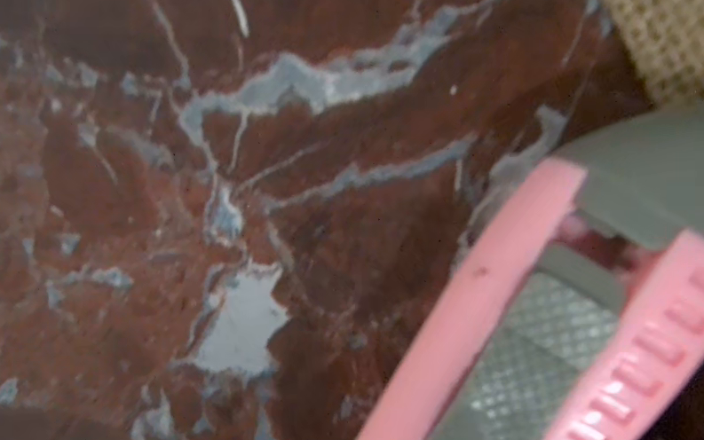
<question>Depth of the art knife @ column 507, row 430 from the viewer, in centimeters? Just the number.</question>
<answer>8.8</answer>
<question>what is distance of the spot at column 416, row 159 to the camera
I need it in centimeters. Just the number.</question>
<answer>10.3</answer>
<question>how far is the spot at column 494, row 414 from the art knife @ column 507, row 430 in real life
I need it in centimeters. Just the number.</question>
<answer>0.3</answer>
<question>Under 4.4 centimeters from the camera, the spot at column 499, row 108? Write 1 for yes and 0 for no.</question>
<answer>0</answer>
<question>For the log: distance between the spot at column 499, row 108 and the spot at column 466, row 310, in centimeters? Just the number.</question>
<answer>3.2</answer>
